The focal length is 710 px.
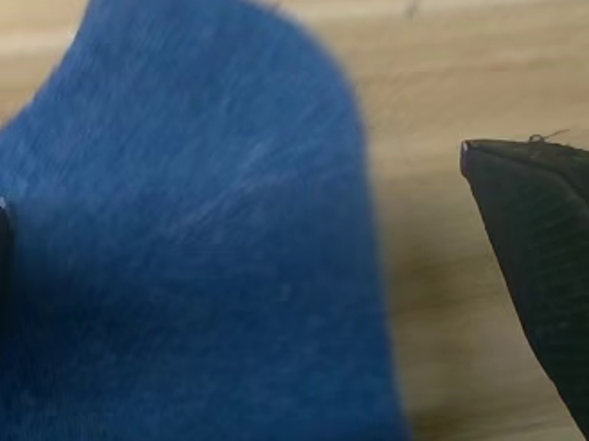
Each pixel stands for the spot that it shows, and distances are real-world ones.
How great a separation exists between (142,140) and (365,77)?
46 mm

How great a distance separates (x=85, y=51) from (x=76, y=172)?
0.090ft

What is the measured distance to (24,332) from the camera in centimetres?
10.4

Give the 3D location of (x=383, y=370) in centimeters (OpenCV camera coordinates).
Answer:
(1.3, 2.2, 11.0)

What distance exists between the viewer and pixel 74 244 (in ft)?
0.35

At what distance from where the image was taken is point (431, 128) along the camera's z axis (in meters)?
0.14

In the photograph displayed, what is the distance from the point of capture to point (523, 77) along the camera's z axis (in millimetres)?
148

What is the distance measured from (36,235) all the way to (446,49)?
0.09 metres

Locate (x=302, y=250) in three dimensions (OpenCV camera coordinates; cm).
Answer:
(0.1, 0.5, 11.5)

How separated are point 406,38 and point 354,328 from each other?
0.06 metres

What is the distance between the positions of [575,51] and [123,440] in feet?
0.39

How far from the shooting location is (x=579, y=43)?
0.15 metres

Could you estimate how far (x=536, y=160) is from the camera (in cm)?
9.1

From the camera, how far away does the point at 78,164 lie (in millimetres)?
114

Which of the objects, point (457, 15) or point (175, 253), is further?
point (457, 15)

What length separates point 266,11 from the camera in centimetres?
13.8

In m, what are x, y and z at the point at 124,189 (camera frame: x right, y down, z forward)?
(-0.027, -0.005, 0.111)

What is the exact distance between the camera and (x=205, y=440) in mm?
102
